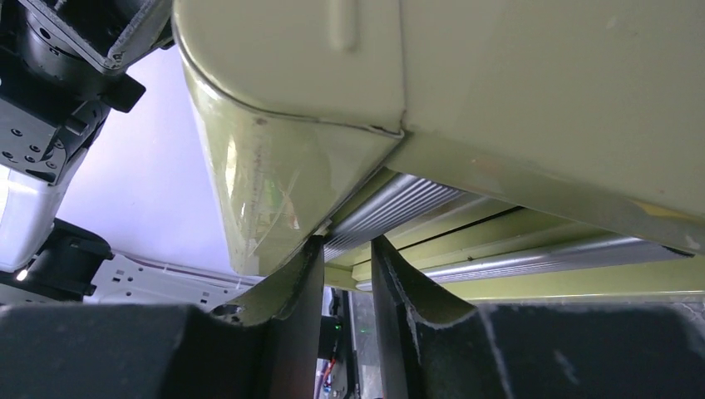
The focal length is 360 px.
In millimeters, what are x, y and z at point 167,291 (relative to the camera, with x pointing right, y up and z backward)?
(-239, -118, -466)

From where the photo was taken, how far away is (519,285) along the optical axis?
198 mm

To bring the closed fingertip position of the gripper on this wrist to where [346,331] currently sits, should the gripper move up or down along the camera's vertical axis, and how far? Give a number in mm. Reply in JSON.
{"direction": "down", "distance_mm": 173}

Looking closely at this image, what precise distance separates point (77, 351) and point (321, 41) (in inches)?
1.74

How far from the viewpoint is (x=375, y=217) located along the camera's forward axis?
102 millimetres

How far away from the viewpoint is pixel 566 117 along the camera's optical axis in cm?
5.9

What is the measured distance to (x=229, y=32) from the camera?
0.150 ft

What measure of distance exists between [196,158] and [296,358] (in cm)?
68.7

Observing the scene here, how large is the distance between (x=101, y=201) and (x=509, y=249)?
0.81 meters

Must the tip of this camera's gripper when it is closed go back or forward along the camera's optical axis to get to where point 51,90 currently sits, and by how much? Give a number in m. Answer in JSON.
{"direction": "forward", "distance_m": 0.081}

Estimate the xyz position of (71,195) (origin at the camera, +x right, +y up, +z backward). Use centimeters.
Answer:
(-55.8, 1.0, -71.0)

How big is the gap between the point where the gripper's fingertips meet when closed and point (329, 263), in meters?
0.15

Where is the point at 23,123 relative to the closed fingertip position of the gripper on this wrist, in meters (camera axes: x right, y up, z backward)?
(-0.207, 0.066, -0.078)

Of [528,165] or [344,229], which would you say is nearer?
[528,165]

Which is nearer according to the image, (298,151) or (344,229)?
(298,151)

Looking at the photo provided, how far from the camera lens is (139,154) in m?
0.68

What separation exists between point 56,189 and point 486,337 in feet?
1.20

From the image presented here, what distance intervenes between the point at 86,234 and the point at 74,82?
0.959 feet

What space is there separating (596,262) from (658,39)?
0.07 m

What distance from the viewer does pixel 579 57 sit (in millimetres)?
62

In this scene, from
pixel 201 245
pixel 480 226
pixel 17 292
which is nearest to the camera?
pixel 480 226

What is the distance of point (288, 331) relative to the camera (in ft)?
0.22

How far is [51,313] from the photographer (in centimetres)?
3.4

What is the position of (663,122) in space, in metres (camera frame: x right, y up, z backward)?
(0.057, 0.014, -0.065)

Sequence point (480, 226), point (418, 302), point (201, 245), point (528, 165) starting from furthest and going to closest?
1. point (201, 245)
2. point (480, 226)
3. point (418, 302)
4. point (528, 165)

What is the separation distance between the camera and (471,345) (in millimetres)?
39

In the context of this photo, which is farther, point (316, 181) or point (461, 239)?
point (461, 239)
